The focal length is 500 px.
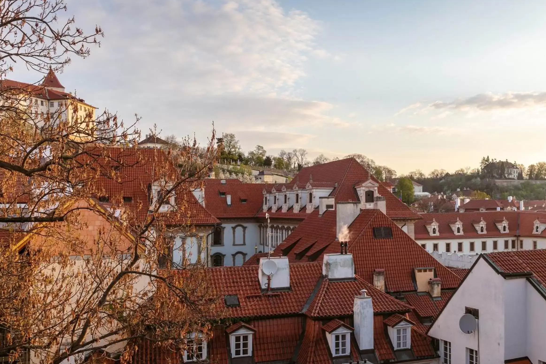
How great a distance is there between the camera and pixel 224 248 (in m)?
48.8

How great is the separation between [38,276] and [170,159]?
3.24m

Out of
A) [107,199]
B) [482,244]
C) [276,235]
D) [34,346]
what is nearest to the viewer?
[34,346]

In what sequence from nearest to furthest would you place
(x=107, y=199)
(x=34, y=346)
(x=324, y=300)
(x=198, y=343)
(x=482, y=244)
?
(x=34, y=346) → (x=198, y=343) → (x=324, y=300) → (x=107, y=199) → (x=482, y=244)

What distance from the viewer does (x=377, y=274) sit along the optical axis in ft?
67.1

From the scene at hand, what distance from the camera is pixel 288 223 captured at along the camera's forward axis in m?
44.2

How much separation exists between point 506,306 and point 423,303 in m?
7.75

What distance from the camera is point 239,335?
48.0ft

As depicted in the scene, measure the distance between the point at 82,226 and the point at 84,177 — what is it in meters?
2.17

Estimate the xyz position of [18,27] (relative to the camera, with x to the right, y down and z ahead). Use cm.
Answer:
(-377, -229, 764)

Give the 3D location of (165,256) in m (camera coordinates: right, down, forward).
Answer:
(-1.75, 1.22, 8.23)

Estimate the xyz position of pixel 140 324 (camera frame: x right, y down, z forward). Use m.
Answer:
(-2.11, 2.28, 8.07)

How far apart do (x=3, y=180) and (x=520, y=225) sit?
2342 inches

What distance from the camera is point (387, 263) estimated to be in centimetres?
2192

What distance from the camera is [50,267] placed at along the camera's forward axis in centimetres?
1180

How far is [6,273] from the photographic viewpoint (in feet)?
22.8

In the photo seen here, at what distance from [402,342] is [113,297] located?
955 cm

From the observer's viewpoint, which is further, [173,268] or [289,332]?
[289,332]

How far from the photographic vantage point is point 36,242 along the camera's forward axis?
10.9m

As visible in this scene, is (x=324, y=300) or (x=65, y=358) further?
(x=324, y=300)

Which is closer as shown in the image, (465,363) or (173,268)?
(173,268)

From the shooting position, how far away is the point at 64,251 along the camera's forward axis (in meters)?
10.6

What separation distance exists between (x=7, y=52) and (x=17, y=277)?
3.29 m
